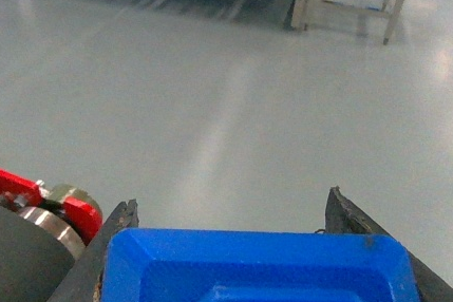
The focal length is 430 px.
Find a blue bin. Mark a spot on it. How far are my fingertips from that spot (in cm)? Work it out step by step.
Where the fingertips would meet: pixel (228, 217), depth ≈ 10.0 cm
Blue bin: pixel (190, 296), depth ≈ 6.0 cm
Ahead = object depth − fingertip depth = 6.0 − 10.0 = -4.0 cm
Right of the fingertips ≈ -0.9 cm
Down from the fingertips ≈ 0.2 cm
Straight-line distance = √(ahead² + right² + down²) = √((-4.0)² + (-0.9)² + 0.2²) = 4.1 cm
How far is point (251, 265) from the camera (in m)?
0.061
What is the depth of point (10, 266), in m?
0.358
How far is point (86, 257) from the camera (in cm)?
7.2
